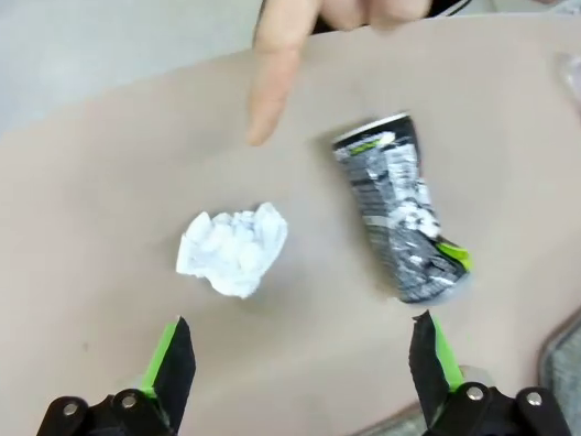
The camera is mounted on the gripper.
Input: Checking: how far is point (x=179, y=26) from my camera right now in mm?
Output: 1114 mm
Input: Can the camera see the black-and-silver can right now?
Output: Yep
Input: Please report the distance between the lens and the crumpled white paper ball. Give it in mm.
Output: 222 mm
Input: Estimate the distance between the camera and point (x=222, y=323). Give it in mm.
Output: 237 mm
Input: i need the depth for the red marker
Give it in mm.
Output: No red marker in this image
